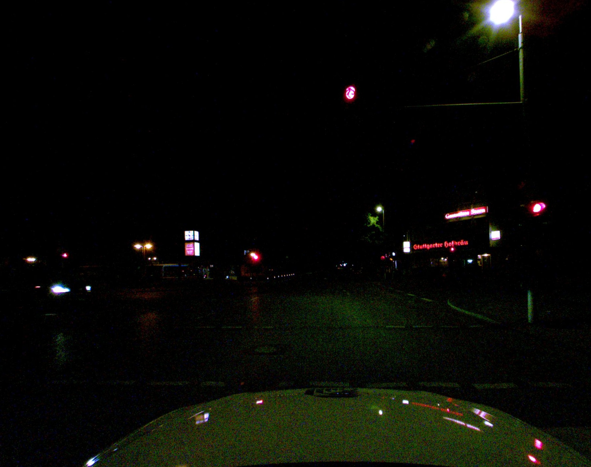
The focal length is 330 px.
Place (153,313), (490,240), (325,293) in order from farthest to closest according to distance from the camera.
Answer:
(490,240) > (325,293) > (153,313)

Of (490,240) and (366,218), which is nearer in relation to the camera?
(490,240)

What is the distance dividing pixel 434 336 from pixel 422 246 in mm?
33442

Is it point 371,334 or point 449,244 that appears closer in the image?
point 371,334

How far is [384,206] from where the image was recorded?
1541 inches

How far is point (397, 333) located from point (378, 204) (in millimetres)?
37215

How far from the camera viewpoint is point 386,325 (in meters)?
8.04

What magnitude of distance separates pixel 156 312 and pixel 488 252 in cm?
3338

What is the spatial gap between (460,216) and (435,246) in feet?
14.5

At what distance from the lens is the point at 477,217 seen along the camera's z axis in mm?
32460

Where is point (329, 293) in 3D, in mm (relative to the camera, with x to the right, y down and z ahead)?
(2115, 3534, 19073)

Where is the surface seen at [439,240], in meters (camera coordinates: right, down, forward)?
(16.74, 0.76, 36.06)

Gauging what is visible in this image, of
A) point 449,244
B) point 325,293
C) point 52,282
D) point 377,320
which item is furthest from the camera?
point 449,244

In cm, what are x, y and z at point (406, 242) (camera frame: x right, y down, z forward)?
(1443, 105, 4068)

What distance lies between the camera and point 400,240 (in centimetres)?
4851

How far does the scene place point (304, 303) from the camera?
1383 cm

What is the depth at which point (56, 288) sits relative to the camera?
1466 centimetres

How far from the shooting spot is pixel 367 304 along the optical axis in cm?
1269

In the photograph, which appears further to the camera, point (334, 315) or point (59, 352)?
point (334, 315)

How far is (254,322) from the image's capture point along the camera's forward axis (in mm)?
9122

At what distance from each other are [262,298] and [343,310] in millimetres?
6623

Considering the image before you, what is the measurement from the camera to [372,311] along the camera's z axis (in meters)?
10.8

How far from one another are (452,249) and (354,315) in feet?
75.7
